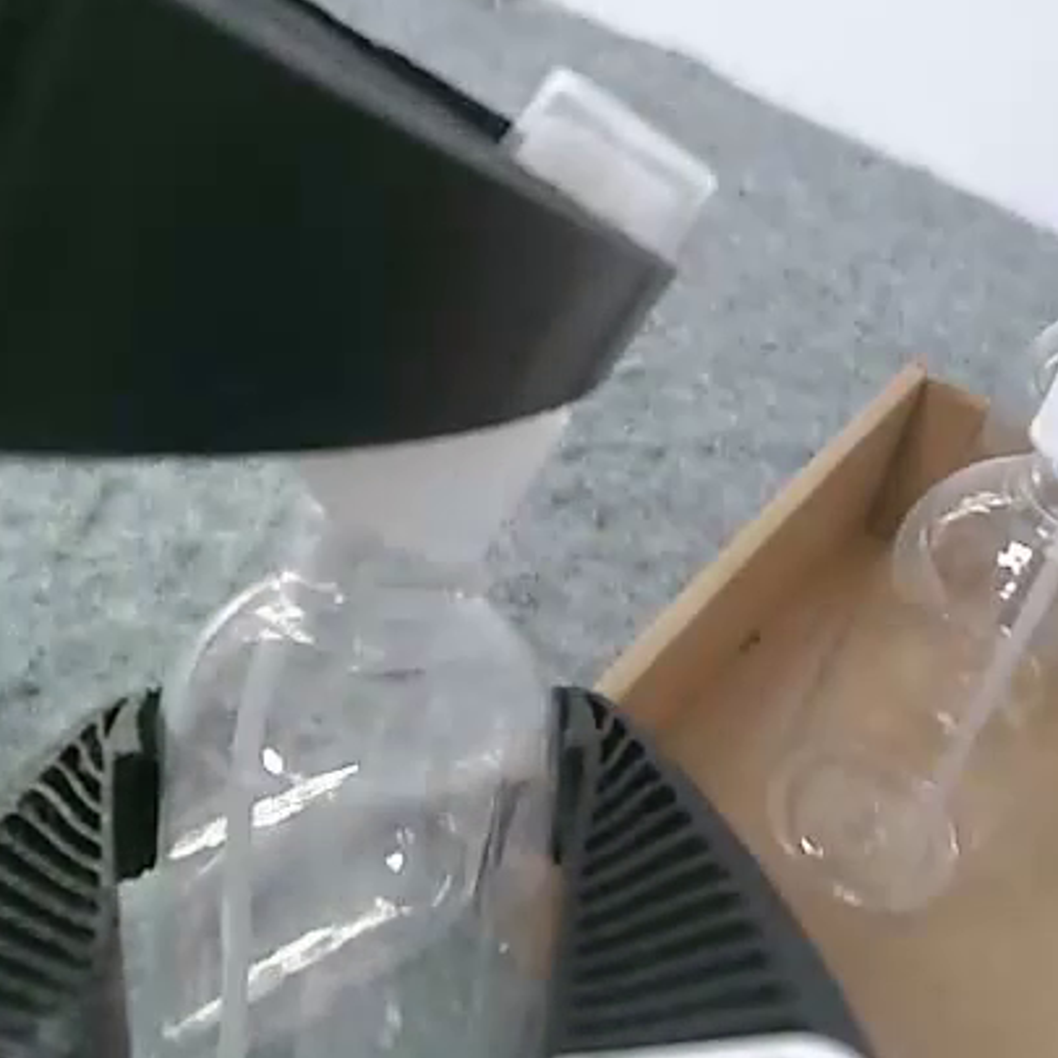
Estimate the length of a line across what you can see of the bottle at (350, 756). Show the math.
Actual span: about 4.1 cm
Opposite edges: (165, 751), (546, 763)
Apparent span = sqrt((546 - 165)^2 + (763 - 751)^2) = 381 px
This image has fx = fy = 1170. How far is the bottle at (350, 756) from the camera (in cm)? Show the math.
Depth = focal length * actual span / apparent span = 1170 * 4.1 / 381 = 12.6 cm
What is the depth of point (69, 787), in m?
0.112
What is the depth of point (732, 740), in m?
0.252
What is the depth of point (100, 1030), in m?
0.087
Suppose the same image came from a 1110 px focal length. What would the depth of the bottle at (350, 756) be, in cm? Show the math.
Depth = focal length * actual span / apparent span = 1110 * 4.1 / 381 = 11.9 cm
